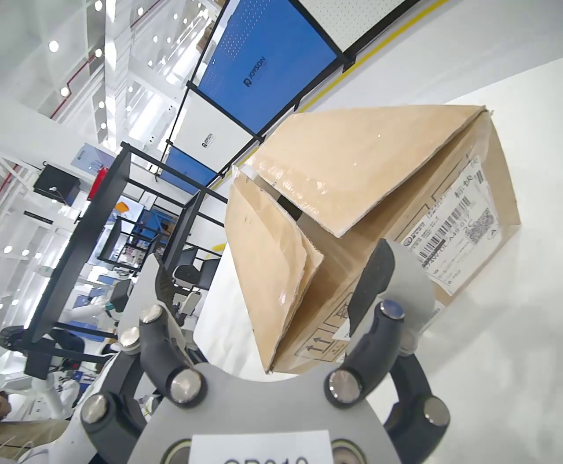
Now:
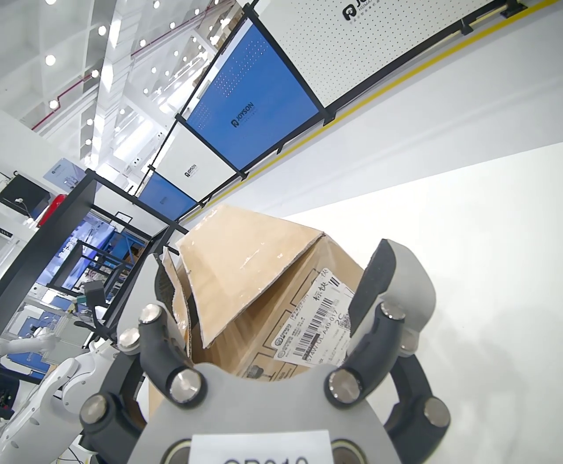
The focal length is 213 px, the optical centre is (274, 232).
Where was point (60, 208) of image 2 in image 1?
[103, 184]
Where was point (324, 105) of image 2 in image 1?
[342, 49]
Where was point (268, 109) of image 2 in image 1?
[280, 63]
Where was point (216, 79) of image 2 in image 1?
[222, 39]
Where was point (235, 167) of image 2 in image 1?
[251, 131]
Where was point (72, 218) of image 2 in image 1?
[113, 193]
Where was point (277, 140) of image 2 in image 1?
[293, 96]
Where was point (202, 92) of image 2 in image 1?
[209, 56]
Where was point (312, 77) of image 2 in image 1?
[324, 20]
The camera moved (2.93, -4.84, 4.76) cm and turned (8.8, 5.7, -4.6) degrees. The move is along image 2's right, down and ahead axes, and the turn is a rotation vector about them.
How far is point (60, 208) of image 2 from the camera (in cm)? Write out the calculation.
Same point in image 1: (103, 184)
Lens distortion: too large to triangulate
Estimated depth ≈ 67.0 cm
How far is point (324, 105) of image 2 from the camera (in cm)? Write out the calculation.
Same point in image 1: (342, 49)
Lens distortion: too large to triangulate
Estimated depth ≈ 208.6 cm
